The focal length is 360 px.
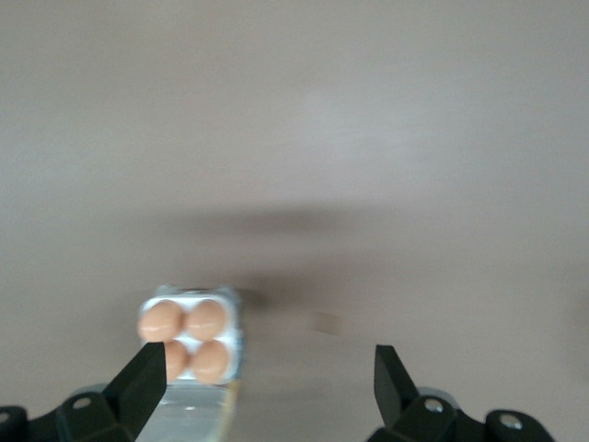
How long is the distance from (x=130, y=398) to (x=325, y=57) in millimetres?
353

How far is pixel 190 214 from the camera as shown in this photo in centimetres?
40.4

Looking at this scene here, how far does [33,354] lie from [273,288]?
0.32 metres

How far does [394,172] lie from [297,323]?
0.661ft

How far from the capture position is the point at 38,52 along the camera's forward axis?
39.2 cm

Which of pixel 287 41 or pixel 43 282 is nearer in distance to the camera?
pixel 287 41

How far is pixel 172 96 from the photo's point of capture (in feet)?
1.27

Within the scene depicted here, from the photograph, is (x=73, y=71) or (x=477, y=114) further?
(x=73, y=71)

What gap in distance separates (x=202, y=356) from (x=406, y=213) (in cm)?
26.8

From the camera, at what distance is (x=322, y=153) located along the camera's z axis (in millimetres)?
384

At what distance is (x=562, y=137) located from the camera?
0.36 m

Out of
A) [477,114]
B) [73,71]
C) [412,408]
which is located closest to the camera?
[412,408]

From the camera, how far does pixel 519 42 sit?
35.6 cm

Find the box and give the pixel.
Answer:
(190, 340)

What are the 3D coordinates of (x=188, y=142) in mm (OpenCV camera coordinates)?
(-120, -89, 393)

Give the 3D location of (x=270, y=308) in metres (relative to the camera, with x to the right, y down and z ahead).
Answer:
(-0.031, 0.099, 0.411)

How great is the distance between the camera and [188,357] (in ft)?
1.27

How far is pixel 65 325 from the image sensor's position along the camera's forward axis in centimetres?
43.3
